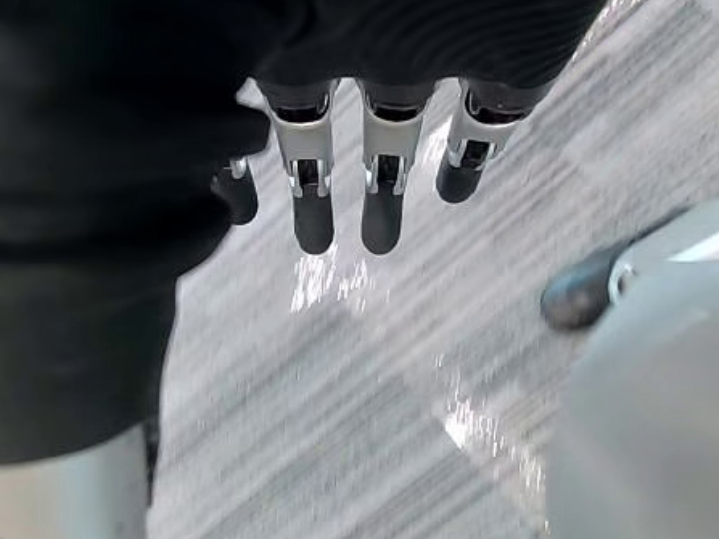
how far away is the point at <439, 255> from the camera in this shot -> 0.551 m
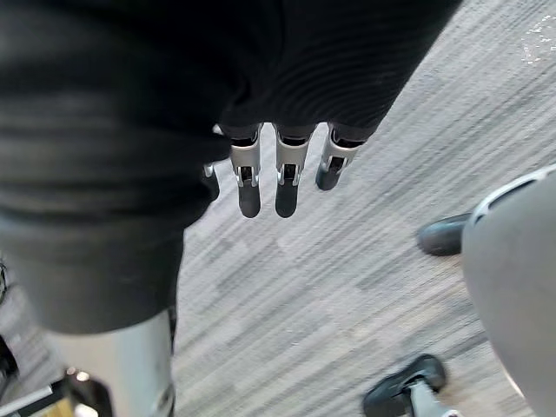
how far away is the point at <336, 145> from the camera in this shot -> 0.129 m
